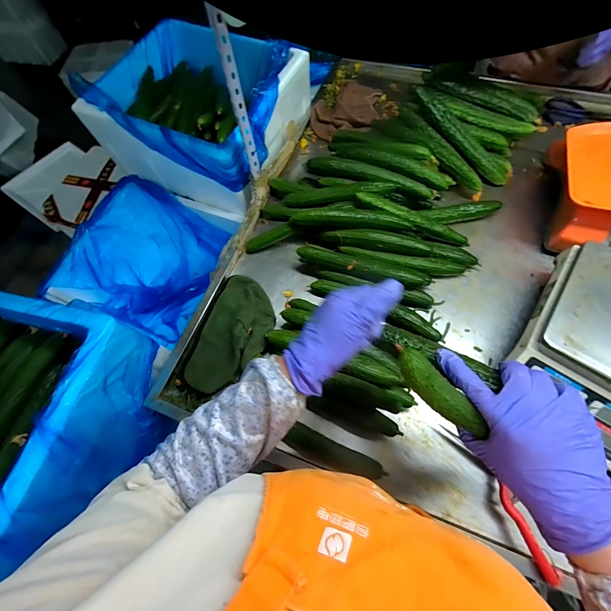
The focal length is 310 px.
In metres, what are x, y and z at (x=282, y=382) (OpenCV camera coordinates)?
(-0.023, 0.076, 0.303)

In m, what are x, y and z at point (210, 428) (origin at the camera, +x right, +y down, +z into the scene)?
(-0.093, 0.121, 0.301)

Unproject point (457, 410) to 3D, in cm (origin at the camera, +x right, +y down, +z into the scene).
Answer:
(14.8, 10.2, 29.9)

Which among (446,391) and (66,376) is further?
(66,376)

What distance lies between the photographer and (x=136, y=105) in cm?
79.9

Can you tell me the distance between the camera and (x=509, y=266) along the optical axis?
2.060ft

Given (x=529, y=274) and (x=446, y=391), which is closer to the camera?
(x=446, y=391)

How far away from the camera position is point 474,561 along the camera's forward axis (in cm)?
21.2

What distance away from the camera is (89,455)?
1.479 feet

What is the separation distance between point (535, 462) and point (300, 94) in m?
0.867

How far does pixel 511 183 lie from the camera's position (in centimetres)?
71.1

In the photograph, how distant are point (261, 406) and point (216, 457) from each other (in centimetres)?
6.5

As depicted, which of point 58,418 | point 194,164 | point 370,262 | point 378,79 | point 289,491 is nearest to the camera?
point 289,491

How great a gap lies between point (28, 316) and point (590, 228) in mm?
1054

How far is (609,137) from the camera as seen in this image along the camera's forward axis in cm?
57.3

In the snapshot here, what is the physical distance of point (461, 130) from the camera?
2.205 feet

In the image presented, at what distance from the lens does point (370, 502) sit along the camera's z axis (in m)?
0.241

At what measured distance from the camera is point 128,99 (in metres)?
0.797

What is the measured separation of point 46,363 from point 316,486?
57.1 cm

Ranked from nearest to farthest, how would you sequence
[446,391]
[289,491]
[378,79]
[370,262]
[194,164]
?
1. [289,491]
2. [446,391]
3. [370,262]
4. [194,164]
5. [378,79]

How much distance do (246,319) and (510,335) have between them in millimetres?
490

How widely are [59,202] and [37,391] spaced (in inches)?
51.53

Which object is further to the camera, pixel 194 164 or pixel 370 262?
pixel 194 164
